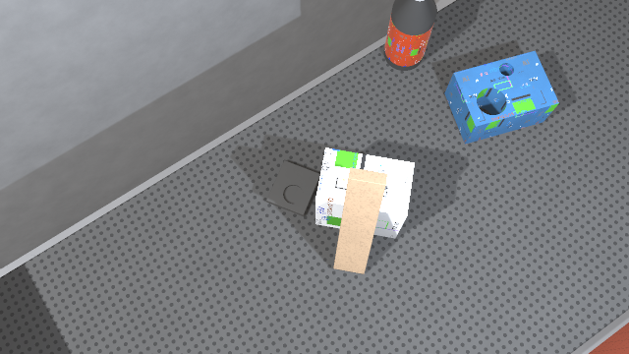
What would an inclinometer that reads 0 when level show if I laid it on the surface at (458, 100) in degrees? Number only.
90

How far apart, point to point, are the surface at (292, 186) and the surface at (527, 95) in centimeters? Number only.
38.1

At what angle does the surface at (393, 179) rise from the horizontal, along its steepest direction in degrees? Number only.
0

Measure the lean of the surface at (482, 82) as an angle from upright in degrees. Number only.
90

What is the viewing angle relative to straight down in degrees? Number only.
19

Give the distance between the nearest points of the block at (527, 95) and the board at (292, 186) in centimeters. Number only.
23.5

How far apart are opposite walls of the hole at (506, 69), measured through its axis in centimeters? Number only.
2.2

